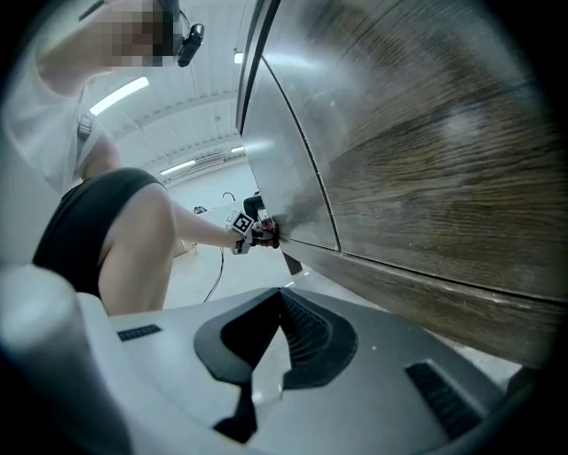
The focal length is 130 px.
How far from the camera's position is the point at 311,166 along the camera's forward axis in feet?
0.71

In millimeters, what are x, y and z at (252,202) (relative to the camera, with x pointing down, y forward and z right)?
(-360, 2163, -516)

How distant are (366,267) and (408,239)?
9.0 cm

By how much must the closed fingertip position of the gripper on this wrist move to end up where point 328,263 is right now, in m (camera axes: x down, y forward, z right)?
(0.036, 0.181, 0.108)

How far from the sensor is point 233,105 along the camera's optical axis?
2351 mm

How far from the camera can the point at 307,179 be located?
0.24m

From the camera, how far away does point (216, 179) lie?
13.726 ft

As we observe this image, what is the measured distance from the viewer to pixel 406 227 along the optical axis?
112mm

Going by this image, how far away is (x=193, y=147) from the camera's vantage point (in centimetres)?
315.3

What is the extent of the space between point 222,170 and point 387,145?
5003 mm

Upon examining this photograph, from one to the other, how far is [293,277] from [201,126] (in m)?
3.88

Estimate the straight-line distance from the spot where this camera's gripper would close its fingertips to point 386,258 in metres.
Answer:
0.15

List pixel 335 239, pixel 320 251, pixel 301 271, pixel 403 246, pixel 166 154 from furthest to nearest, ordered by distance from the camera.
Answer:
pixel 166 154
pixel 301 271
pixel 320 251
pixel 335 239
pixel 403 246

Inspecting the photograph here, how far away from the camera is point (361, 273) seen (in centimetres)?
19.9

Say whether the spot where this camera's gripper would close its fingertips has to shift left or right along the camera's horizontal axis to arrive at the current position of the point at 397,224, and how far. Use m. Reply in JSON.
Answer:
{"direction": "right", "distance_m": 0.130}

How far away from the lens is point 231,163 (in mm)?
4271

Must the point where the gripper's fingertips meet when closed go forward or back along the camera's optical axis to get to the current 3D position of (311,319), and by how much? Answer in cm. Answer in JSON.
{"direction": "back", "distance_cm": 3.6}

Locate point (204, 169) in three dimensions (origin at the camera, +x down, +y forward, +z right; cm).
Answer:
(-188.6, 405.4, -273.1)

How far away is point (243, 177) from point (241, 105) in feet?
14.41

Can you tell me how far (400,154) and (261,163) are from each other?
40.9 cm

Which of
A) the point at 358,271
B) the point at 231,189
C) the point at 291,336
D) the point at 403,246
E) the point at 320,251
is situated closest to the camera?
the point at 291,336

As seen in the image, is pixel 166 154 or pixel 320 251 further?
pixel 166 154

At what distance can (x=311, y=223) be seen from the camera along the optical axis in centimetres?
29.5

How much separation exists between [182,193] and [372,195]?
210.18 inches

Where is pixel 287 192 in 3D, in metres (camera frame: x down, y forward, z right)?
(-0.082, 0.343, 0.009)

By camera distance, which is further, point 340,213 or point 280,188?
point 280,188
